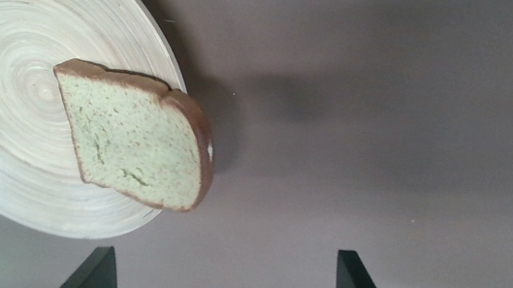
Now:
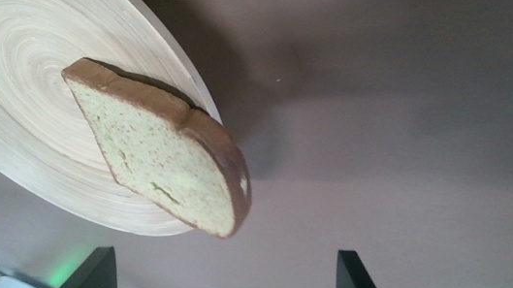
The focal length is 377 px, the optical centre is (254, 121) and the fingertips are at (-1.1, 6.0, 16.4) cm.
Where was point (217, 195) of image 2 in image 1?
[187, 162]
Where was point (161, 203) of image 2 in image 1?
[129, 190]
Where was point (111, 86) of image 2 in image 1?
[101, 75]
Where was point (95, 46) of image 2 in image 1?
[83, 46]
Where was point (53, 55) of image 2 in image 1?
[40, 57]
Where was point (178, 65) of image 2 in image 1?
[162, 51]
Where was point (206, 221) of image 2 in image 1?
[172, 196]
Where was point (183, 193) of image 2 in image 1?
[154, 170]
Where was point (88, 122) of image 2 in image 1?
[67, 118]
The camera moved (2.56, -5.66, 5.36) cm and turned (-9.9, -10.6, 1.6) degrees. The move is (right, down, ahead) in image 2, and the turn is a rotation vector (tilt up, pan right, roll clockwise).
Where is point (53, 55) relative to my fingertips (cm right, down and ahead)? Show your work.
Same point in image 1: (40, 57)
Lens distortion: small
Corrected for the turn = (40, 57) rotated by (9.9, 10.6, -1.6) degrees = (115, 0)
Shift in x = 115 − 53 = 62 px
Pixels from centre = 115 − 254 = -139 px
Depth = (focal length × move right − pixels from centre × move ahead) / shift = (377 × 2.56 − (-139) × 5.36) / 62 = (965.12 − (-745.04)) / 62 = 1710.16 / 62 = 27.6 cm
Right of the camera ≈ -14.9 cm
Down from the camera ≈ -4.9 cm
From the fingertips = (right, down, depth) − fingertips = (-14.9, -4.9, 27.6) − (-1.1, 6.0, 16.4) = (-13.8, -10.9, 11.2) cm
Would the fingertips close on that exact spot? no
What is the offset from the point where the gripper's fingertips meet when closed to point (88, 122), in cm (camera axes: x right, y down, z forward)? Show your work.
Same point in image 1: (67, 118)
Lens distortion: small
Corrected for the turn = (67, 118) rotated by (9.9, 10.6, -1.6) degrees = (145, 59)
Shift in y = 59 − 122 = -63 px
Pixels from centre = 59 − 121 = -62 px
Depth = (focal length × move down − pixels from centre × move ahead) / shift = (377 × (-5.66) − (-62) × 5.36) / (-63) = (-2133.82 − (-332.32)) / (-63) = -1801.5 / (-63) = 28.6 cm
Right of the camera = (x − centre x) × depth / focal length = (88 − 254) × 28.6 / 377 = -12.6 cm
Down from the camera = (y − centre y) × depth / focal length = (122 − 121) × 28.6 / 377 = 0.1 cm
From the fingertips = (right, down, depth) − fingertips = (-12.6, 0.1, 28.6) − (-1.1, 6.0, 16.4) = (-11.5, -5.9, 12.2) cm
Would the fingertips close on that exact spot? no
